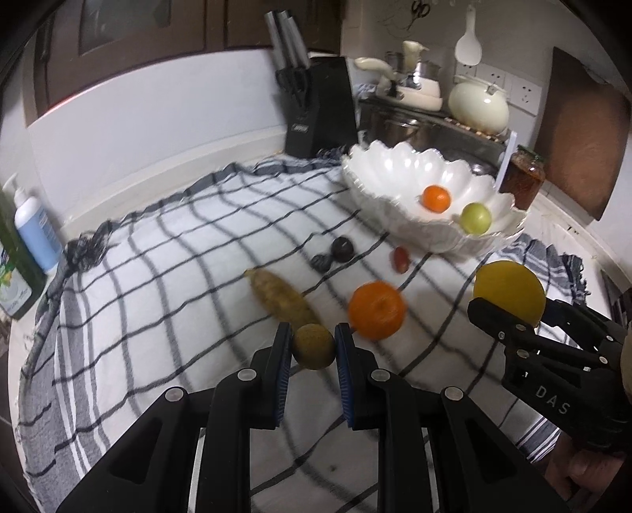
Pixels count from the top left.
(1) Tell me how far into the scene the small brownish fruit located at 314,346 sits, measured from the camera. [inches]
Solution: 4.3
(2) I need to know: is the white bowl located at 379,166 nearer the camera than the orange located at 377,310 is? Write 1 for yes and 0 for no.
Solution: 0
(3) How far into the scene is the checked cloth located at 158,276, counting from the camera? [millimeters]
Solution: 242
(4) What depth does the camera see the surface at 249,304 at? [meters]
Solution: 0.222
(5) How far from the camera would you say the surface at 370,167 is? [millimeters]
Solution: 377
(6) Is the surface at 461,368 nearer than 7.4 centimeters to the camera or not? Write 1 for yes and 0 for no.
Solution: 0
